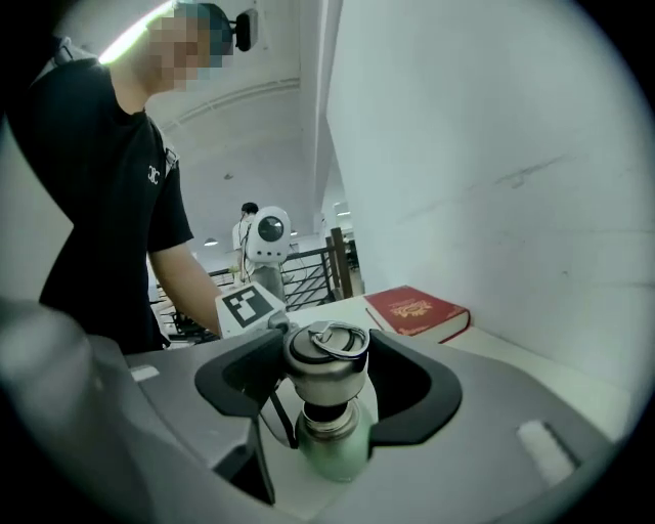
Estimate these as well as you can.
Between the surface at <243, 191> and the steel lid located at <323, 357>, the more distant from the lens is the surface at <243, 191>.
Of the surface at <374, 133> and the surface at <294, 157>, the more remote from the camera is the surface at <294, 157>.
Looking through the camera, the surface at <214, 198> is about 371.5 centimeters away.
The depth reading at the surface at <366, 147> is 59.7 centimeters.
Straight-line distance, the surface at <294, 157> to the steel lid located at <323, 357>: 432.8 centimeters.
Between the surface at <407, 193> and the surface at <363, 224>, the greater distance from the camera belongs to the surface at <363, 224>.
